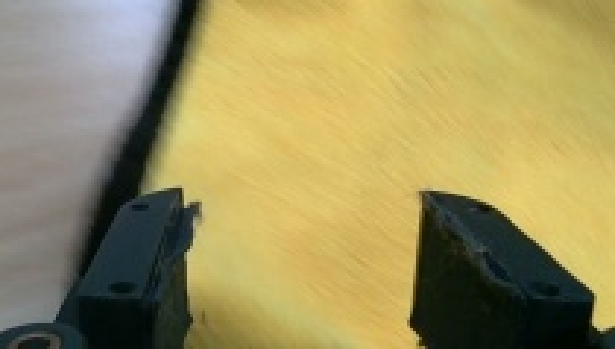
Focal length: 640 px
Q1. Checking: how far is the point at (206, 300) from my camera right now?
A. 16.8 inches
B. 29.4 inches
C. 9.6 inches
D. 5.5 inches
A1. D. 5.5 inches

Q2. Q: distance between the cloth at (525, 68) and the point at (552, 142)?
A. 1.3 inches
B. 2.1 inches
A2. A. 1.3 inches

Q3. If I'm looking through this camera, how far away is the cloth at (525, 68)?
A. 4.0 inches
B. 18.6 inches
C. 8.7 inches
D. 1.9 inches
A3. C. 8.7 inches

Q4. i need the depth for the point at (115, 118)
A. 10.3 inches
B. 6.8 inches
A4. B. 6.8 inches

Q5. How much distance separates the camera from the point at (549, 206)?
A. 14.1 inches
B. 27.6 inches
C. 7.2 inches
A5. C. 7.2 inches

